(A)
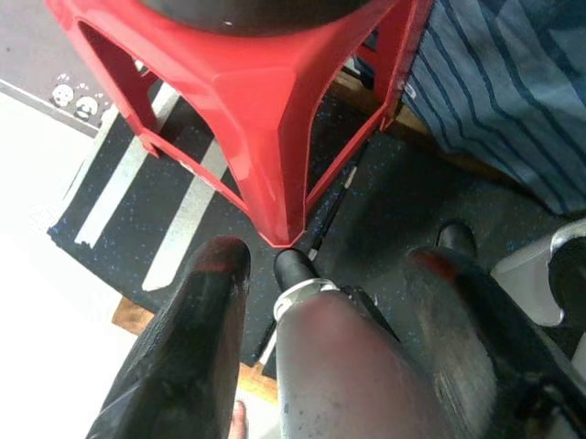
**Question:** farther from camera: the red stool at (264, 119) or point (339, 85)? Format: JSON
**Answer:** {"result": "point (339, 85)"}

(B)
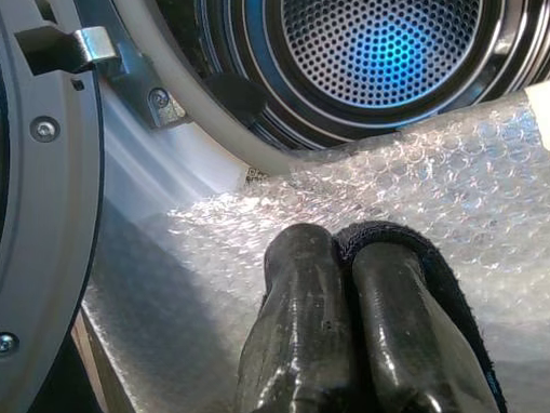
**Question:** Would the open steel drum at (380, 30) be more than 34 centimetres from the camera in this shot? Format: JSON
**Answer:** {"result": true}

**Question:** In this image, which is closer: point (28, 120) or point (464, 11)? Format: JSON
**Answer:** {"result": "point (28, 120)"}

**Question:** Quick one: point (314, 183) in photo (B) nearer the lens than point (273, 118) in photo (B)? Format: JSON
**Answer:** {"result": true}

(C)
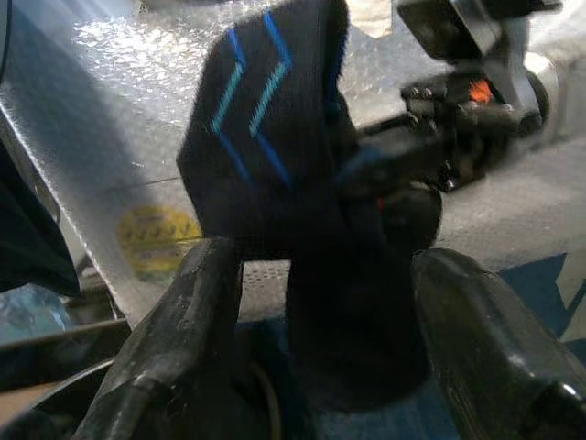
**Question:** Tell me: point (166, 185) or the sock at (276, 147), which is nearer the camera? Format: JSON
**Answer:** {"result": "sock at (276, 147)"}

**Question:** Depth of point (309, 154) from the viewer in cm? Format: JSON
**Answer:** {"result_cm": 11.7}

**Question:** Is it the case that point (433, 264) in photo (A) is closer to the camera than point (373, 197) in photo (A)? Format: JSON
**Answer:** {"result": true}

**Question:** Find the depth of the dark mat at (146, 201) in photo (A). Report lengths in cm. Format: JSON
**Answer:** {"result_cm": 68.4}

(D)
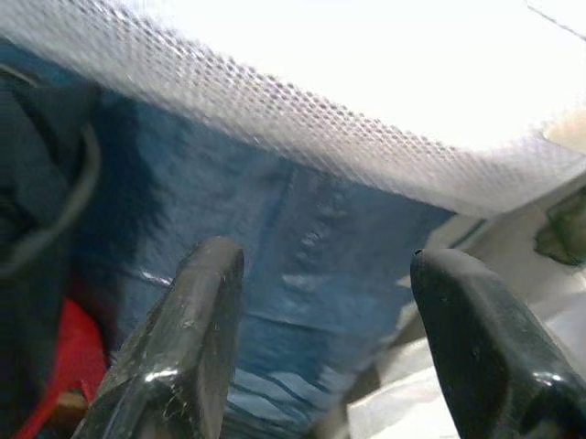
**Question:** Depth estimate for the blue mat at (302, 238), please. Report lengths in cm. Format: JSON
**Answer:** {"result_cm": 38.3}

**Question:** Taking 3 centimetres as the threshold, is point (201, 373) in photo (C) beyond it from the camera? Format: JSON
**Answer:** {"result": true}

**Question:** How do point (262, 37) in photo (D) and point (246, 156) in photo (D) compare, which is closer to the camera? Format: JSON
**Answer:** {"result": "point (262, 37) in photo (D)"}

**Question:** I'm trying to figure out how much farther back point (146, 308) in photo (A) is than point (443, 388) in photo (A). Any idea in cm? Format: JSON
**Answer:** {"result_cm": 59.5}

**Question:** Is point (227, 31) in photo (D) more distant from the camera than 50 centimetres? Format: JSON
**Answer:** {"result": false}

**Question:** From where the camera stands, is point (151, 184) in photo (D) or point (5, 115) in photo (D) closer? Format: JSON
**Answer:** {"result": "point (5, 115) in photo (D)"}

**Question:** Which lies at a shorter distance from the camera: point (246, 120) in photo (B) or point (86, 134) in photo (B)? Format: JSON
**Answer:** {"result": "point (86, 134) in photo (B)"}

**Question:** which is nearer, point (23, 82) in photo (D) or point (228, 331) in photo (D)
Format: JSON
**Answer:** {"result": "point (228, 331) in photo (D)"}

